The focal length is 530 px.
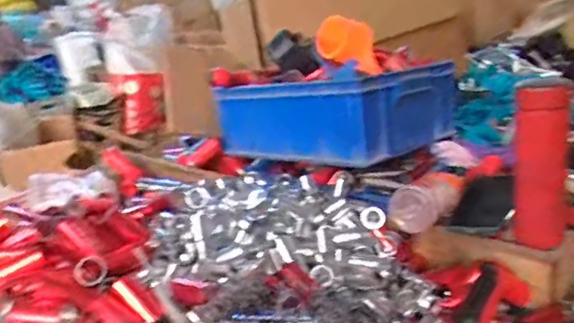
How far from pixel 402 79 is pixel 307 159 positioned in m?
0.228

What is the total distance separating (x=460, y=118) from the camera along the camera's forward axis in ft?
4.041

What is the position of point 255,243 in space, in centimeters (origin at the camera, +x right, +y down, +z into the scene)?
(-4.3, 11.1, 71.7)

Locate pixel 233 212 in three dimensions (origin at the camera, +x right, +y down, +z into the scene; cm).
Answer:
(-7.8, 7.3, 76.1)

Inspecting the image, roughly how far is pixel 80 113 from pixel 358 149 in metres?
1.915

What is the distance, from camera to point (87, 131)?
2.505 meters

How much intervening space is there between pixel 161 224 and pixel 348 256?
10.48 inches

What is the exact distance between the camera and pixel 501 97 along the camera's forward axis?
1468 mm

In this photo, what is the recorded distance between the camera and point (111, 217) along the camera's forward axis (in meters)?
0.677

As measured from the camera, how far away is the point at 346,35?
0.939 metres

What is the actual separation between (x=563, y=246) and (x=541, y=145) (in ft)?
1.045

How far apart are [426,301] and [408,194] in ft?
0.500

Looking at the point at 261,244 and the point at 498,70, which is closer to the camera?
the point at 261,244

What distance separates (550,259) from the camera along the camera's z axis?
707 mm

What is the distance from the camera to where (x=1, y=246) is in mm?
642

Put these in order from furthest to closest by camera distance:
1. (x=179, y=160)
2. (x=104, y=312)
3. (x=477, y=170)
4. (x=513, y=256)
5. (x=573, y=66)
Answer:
(x=573, y=66) → (x=179, y=160) → (x=477, y=170) → (x=513, y=256) → (x=104, y=312)

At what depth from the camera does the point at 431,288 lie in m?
0.728

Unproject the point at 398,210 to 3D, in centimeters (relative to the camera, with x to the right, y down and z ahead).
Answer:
(16.5, 7.3, 77.8)

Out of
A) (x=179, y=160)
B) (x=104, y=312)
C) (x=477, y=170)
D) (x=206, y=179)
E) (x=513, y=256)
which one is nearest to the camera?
(x=104, y=312)

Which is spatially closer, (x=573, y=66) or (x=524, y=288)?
(x=524, y=288)

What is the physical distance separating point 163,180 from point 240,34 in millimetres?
510

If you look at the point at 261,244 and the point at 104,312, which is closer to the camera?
the point at 104,312

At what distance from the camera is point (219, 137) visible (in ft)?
3.705
